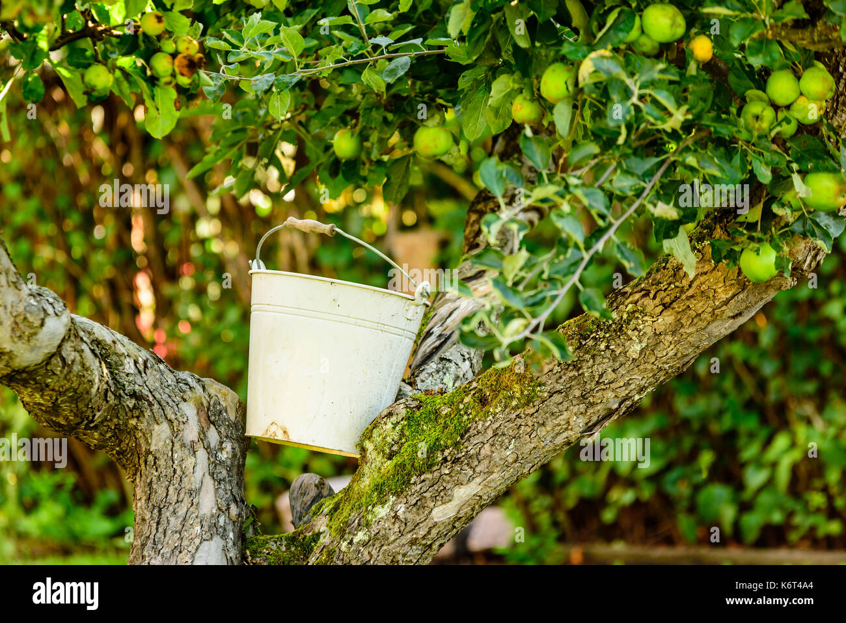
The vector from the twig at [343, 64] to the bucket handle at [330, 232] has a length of 34 centimeters.
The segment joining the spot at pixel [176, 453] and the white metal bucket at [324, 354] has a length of 27 centimeters.
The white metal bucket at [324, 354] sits 177 centimeters from the camera.
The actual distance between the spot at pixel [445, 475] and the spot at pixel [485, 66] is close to 59 centimeters.
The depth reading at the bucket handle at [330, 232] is 187 centimeters.
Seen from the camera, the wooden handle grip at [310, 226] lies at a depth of 187 centimeters.
